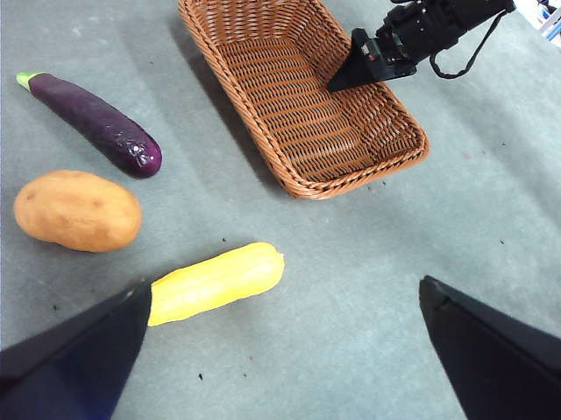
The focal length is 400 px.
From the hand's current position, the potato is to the left.
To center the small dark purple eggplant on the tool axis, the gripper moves 161 millimetres left and 12 millimetres up.
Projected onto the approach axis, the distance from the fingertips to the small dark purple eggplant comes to 255 millimetres.
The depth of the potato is 301 millimetres.
